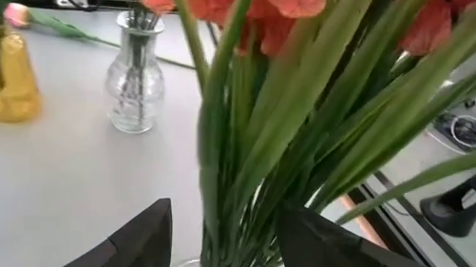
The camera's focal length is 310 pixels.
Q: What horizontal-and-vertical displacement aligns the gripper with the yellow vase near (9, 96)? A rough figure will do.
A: Left 22 cm and up 0 cm.
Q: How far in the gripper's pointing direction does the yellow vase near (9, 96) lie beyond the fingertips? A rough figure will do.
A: Around 25 cm.
